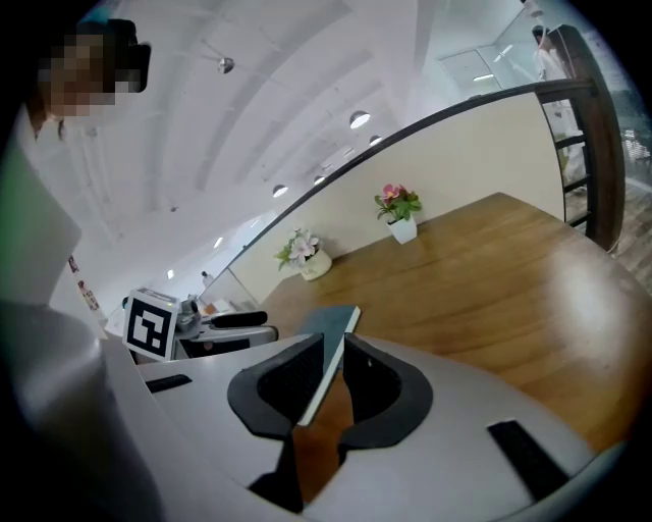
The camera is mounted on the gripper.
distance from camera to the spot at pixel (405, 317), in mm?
about 211 mm

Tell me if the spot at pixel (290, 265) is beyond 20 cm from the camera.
yes

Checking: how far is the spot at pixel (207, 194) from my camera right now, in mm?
about 3493 mm

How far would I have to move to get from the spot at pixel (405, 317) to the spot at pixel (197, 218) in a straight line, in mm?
about 5033 mm

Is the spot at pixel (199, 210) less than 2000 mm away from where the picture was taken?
no

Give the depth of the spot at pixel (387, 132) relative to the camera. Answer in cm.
about 374.5 cm

